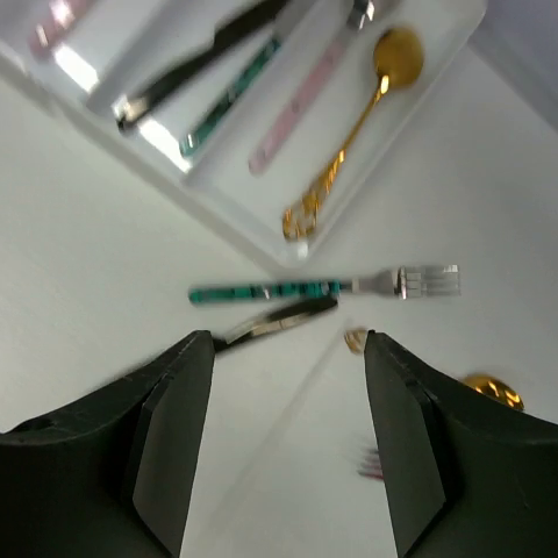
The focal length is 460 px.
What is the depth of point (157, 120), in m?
0.327
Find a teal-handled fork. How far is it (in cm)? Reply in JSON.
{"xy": [313, 286], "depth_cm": 35.4}
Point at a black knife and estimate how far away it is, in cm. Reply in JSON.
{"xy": [279, 321], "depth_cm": 35.3}
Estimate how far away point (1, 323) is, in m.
0.315
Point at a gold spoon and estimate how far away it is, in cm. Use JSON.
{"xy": [365, 111], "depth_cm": 35.3}
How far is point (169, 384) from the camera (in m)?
0.098
